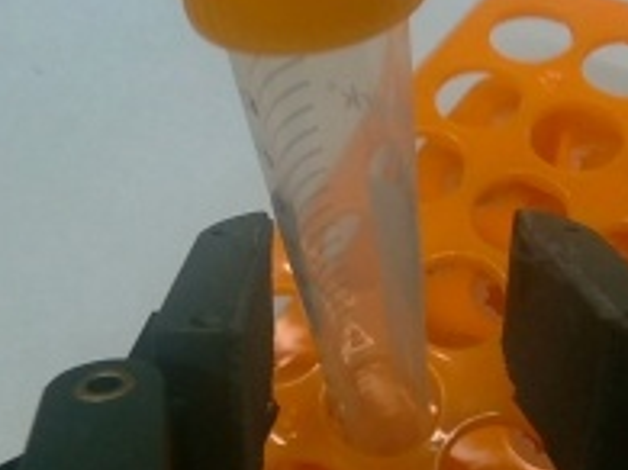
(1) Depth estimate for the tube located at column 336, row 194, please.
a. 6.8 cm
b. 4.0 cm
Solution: a.
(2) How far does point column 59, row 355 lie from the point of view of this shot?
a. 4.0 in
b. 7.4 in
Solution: b.
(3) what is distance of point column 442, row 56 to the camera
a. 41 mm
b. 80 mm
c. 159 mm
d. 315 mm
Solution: c.
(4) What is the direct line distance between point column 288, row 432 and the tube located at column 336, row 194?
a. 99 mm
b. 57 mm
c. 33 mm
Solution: b.
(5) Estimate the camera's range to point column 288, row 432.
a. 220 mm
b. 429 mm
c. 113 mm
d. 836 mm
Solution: c.
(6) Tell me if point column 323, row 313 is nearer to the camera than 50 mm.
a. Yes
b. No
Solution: b.
